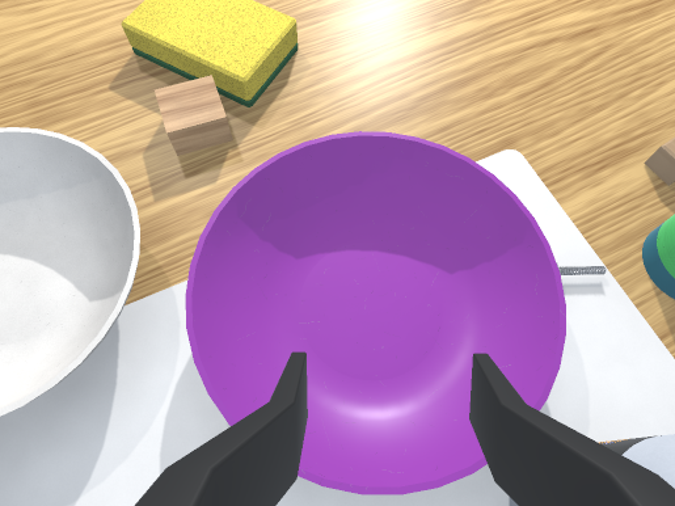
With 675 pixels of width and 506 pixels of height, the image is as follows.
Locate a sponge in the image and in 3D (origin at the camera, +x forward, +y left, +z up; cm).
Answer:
(212, 36), at (32.6, 8.2, 14.4)

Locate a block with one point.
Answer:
[193,116]

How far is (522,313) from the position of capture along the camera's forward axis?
255 millimetres

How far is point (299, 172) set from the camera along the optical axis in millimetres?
280

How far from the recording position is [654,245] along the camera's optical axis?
0.286m

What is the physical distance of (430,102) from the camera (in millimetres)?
341

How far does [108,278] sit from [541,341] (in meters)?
0.230

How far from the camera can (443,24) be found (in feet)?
1.223

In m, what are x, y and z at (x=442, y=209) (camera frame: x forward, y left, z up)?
(0.287, -0.061, 0.026)

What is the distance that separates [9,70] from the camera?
34.6cm

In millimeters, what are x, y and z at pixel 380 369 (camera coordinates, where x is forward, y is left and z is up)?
(262, -23, -61)

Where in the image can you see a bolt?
(582, 270)

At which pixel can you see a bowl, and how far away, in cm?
(375, 303), 27.6 cm

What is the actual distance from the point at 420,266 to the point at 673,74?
0.252 metres

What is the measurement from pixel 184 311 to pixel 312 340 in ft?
0.243

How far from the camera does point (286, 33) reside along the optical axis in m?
0.331

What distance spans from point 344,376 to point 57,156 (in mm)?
203

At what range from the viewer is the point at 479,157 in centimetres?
32.4
